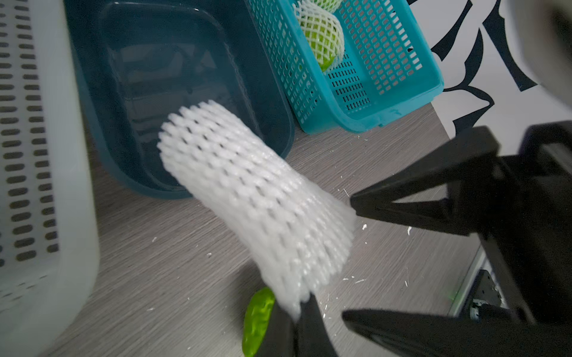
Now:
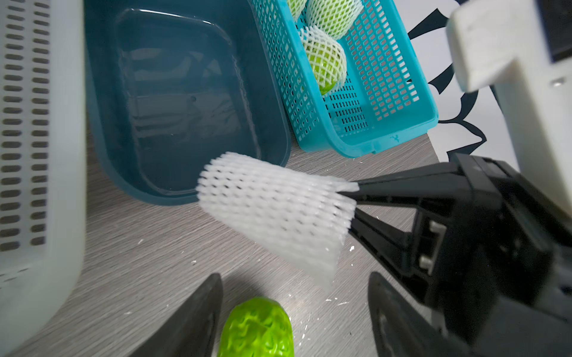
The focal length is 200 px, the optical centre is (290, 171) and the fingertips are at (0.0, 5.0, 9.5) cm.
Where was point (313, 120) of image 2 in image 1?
[314, 99]
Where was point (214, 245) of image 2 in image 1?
[228, 236]
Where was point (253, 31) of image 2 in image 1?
[243, 12]
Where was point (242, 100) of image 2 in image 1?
[240, 88]
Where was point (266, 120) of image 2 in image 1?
[266, 106]
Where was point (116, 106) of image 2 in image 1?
[112, 106]
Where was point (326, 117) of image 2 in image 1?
[328, 93]
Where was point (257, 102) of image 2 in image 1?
[255, 88]
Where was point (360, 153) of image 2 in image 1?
[366, 128]
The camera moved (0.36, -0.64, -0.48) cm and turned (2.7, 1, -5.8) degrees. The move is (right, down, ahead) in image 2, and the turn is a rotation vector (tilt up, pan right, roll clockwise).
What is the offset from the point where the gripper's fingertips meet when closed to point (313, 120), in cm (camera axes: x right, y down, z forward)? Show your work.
In image 1: (314, 99)
Lens distortion: small
Without the rotation = (314, 99) rotated by (-2.7, -1, 5.8) degrees = (317, 112)
Disparity in y = 112 − 120 = -8 px, too small to triangulate
Estimated depth ≈ 23.4 cm
Right of the camera ≈ 2.6 cm
Down from the camera ≈ -5.7 cm
Offset = (right, down, depth) − fingertips = (2.6, -5.7, 23.4) − (0.0, 5.0, 9.5) = (2.6, -10.7, 13.9) cm
Between the fingers? no
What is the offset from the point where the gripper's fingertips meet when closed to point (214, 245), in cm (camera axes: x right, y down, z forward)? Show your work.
In image 1: (228, 236)
Lens distortion: small
Without the rotation = (228, 236) rotated by (-2.7, -1, 5.8) degrees = (216, 240)
Disparity in y = 240 − 245 = -5 px, too small to triangulate
Estimated depth ≈ 22.3 cm
Right of the camera ≈ -8.5 cm
Down from the camera ≈ 7.7 cm
Offset = (right, down, depth) − fingertips = (-8.5, 7.7, 22.3) − (0.0, 5.0, 9.5) = (-8.5, 2.7, 12.8) cm
Between the fingers? no
